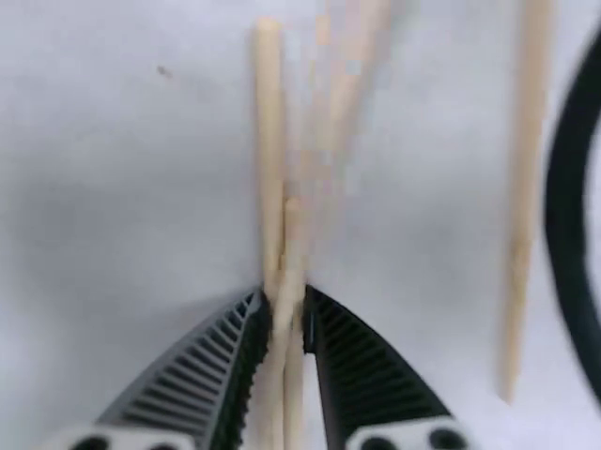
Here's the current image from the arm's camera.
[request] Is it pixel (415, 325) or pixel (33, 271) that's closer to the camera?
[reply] Pixel (33, 271)
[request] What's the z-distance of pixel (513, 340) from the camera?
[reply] 0.160m
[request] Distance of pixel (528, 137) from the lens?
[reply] 0.126m
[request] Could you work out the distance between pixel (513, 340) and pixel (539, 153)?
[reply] 0.073m
